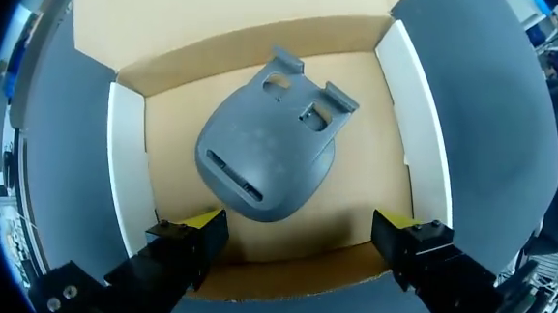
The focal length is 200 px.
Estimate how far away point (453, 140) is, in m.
0.139
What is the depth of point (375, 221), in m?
0.102
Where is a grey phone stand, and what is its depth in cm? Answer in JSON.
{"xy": [270, 147], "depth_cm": 11.7}
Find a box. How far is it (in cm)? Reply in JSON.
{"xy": [422, 137], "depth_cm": 11.5}
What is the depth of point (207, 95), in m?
0.136
